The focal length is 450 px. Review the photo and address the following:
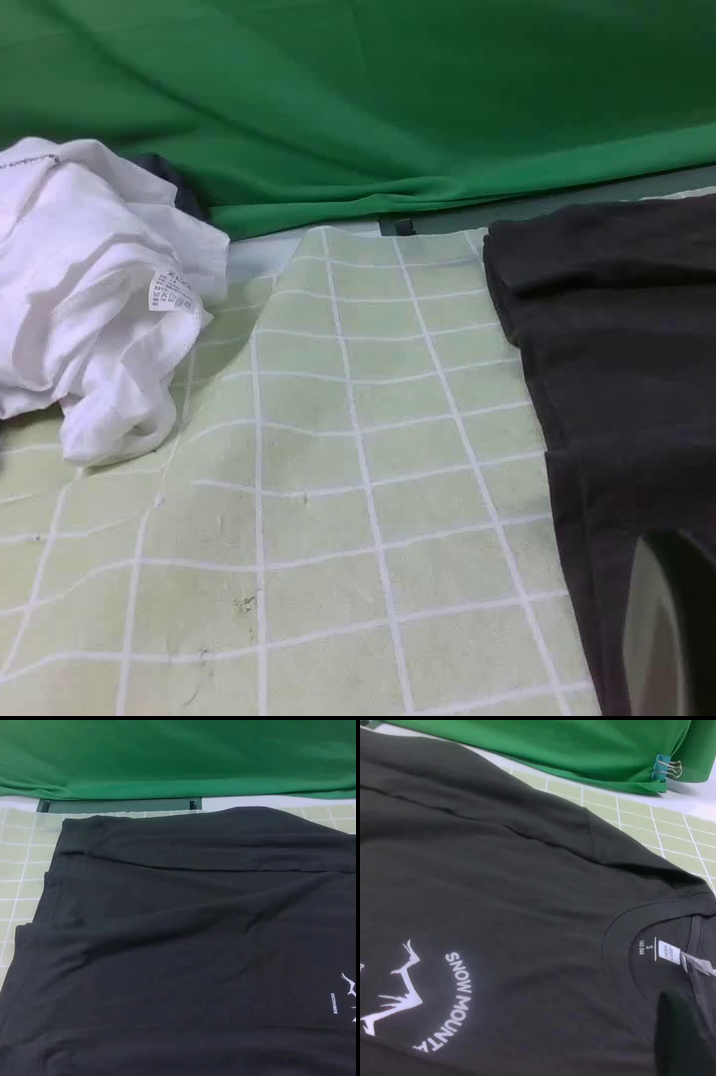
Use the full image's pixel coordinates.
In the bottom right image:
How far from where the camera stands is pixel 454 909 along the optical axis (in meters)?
0.354

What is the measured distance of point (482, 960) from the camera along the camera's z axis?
1.044 ft

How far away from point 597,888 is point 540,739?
30.7 cm

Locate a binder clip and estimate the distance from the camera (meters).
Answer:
(664, 767), 0.643 meters

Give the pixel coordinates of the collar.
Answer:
[664, 918]

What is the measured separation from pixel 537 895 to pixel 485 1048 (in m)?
0.159

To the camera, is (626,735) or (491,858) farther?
(626,735)

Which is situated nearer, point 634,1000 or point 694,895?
point 634,1000

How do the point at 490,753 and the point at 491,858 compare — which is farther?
the point at 490,753

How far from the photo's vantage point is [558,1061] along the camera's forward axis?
266 millimetres

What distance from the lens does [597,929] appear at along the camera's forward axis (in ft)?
1.227

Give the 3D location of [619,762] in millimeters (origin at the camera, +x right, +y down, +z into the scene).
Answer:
(118, -195, 643)

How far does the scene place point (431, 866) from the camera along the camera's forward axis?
390 mm

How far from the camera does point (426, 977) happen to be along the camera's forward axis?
296 millimetres

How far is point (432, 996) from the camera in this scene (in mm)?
285

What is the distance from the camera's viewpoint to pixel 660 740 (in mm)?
625

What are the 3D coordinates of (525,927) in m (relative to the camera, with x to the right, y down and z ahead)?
(-0.010, 0.023, 0.357)

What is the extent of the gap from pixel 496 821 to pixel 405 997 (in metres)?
0.238

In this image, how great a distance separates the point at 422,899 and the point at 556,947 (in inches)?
4.32
